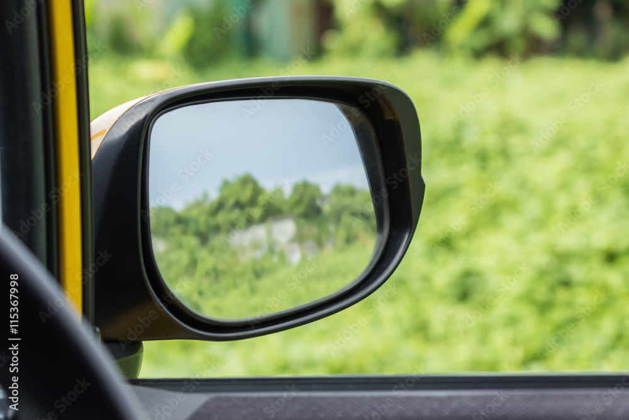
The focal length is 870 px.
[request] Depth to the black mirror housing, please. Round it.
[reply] 53 centimetres
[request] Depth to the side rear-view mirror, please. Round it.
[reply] 64 centimetres
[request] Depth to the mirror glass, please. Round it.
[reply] 64 centimetres
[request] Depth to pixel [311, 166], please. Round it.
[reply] 65 centimetres
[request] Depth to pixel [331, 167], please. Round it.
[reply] 66 centimetres
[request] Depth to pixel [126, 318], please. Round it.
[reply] 54 centimetres
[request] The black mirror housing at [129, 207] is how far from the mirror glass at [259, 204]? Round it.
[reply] 13 centimetres
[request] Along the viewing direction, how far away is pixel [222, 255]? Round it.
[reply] 63 centimetres
